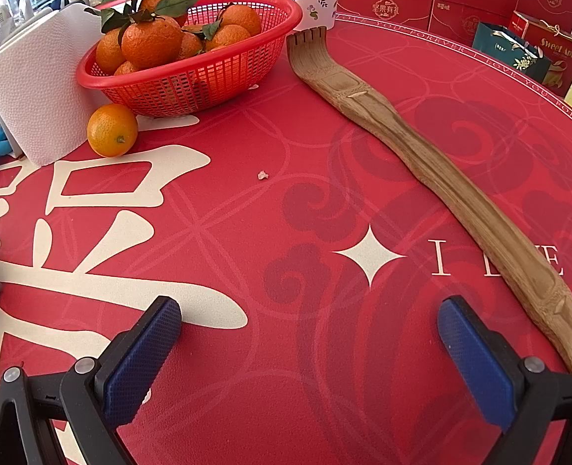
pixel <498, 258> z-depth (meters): 0.115
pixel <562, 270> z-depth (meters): 0.111
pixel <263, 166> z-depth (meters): 0.159
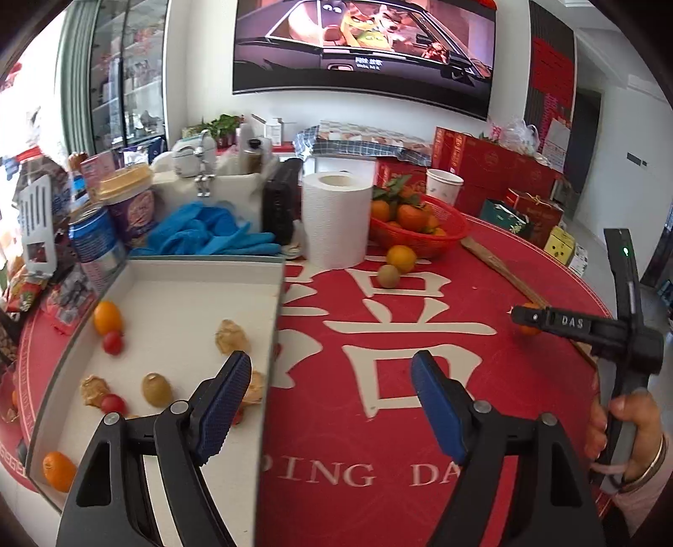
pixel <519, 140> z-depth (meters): 1.105
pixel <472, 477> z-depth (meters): 0.043
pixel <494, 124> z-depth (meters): 1.400
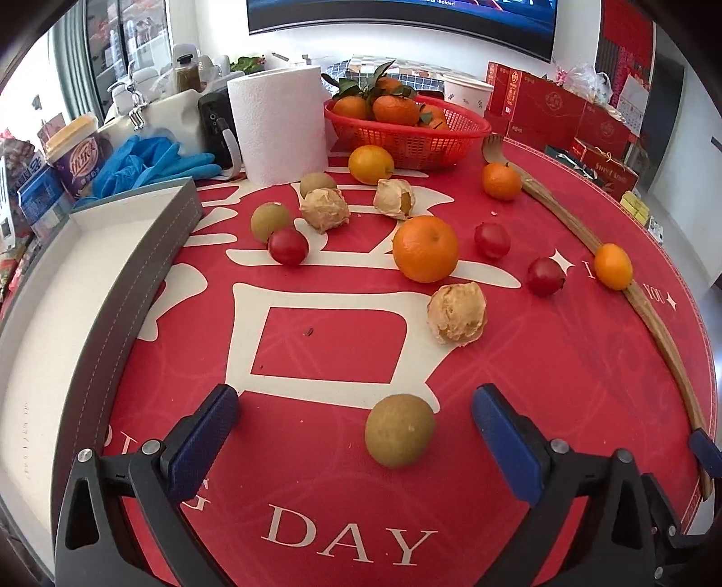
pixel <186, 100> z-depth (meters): 0.177
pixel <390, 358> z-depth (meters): 0.125
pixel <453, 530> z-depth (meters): 0.079
